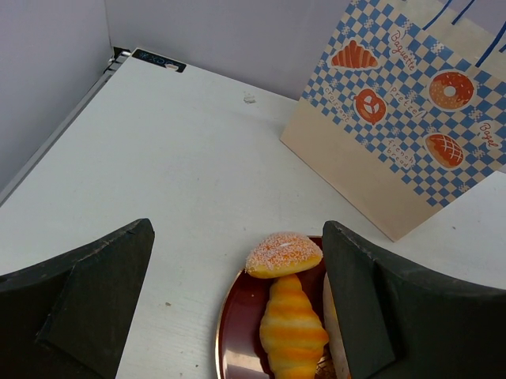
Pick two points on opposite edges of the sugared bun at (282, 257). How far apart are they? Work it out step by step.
Real span ≈ 5.3 cm
Endpoints: (277, 233), (286, 275)
Apparent span = sqrt((286 - 277)^2 + (275 - 233)^2) = 43 px
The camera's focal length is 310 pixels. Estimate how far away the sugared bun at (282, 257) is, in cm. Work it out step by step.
Depth = focal length * real span / apparent span = 310 * 5.3 / 43 = 38.2 cm
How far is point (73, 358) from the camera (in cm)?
8.3
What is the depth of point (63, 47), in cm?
51.2
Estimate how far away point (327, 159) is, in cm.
53.7
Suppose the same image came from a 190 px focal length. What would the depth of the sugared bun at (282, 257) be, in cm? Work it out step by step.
Depth = focal length * real span / apparent span = 190 * 5.3 / 43 = 23.4 cm
